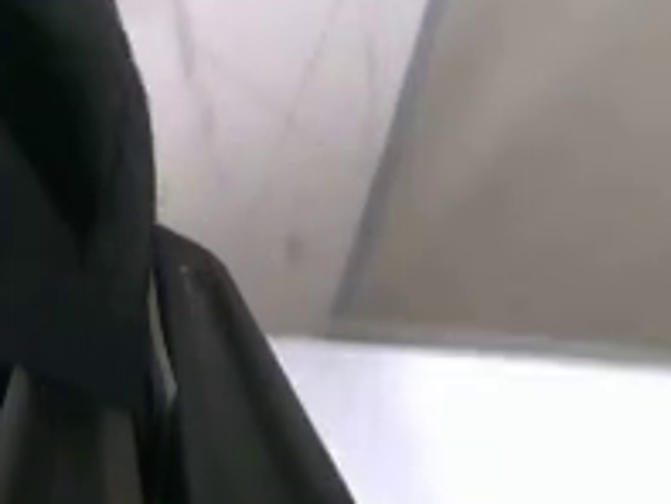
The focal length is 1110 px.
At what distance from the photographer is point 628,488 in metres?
1.234

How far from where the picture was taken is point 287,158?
49.81 inches

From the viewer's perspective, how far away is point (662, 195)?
3.986ft

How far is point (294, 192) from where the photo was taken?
1.278 m

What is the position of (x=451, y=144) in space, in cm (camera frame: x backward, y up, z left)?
(-137.4, 12.5, -12.5)

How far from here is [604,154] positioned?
49.92 inches

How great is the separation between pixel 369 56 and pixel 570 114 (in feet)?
0.744

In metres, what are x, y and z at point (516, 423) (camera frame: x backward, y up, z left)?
(-1.307, -0.191, -0.189)

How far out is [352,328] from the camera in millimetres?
1368

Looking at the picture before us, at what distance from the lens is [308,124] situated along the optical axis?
4.208 ft

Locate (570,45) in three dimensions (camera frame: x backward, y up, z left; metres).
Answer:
(-1.345, 0.228, -0.248)

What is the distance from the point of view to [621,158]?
1254 millimetres

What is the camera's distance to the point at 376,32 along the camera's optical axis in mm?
1348
